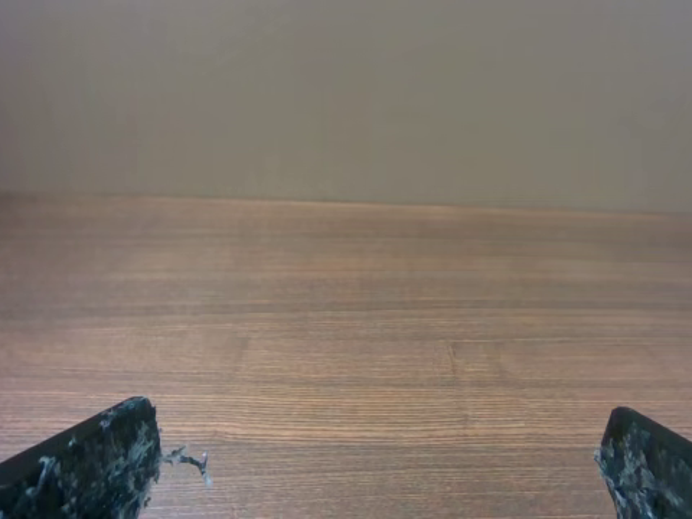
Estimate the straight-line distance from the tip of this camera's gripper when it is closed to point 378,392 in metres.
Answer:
0.242

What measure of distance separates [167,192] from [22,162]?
7.00 inches

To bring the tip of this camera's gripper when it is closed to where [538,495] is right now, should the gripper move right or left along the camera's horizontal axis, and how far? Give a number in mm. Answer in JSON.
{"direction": "right", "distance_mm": 104}

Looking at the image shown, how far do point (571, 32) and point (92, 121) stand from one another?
0.573 metres

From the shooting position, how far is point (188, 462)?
284 mm

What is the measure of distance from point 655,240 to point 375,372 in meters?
0.420

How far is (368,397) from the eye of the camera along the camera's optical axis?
0.327m

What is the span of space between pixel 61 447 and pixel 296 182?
561mm

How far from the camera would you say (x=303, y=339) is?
14.95 inches

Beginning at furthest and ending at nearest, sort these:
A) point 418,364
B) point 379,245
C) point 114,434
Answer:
point 379,245
point 418,364
point 114,434

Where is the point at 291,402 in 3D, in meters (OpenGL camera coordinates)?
(-0.036, -0.098, -0.322)

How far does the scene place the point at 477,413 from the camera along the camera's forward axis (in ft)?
1.025

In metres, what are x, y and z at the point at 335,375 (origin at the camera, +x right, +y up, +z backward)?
(-0.007, -0.085, -0.345)

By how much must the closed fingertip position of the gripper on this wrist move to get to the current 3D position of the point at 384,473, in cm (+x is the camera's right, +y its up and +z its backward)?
(1.5, -9.3, -18.0)

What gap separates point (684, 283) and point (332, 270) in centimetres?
36.6

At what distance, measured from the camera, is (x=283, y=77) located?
551 millimetres

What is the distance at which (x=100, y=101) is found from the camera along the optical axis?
0.576 metres

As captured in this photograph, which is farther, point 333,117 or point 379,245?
point 333,117

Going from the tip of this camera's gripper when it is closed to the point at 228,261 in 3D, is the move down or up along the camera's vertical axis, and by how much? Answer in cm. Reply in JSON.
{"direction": "up", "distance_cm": 3.2}

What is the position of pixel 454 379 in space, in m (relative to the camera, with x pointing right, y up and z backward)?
(0.081, -0.089, -0.340)

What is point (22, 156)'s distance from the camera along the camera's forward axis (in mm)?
617

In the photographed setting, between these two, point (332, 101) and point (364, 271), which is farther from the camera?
point (332, 101)

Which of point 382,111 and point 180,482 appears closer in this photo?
point 180,482

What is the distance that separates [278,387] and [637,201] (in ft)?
1.804

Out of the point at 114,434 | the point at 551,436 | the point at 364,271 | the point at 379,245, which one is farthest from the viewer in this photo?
the point at 379,245

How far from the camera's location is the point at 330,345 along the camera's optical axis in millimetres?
374

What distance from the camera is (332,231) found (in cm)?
54.8
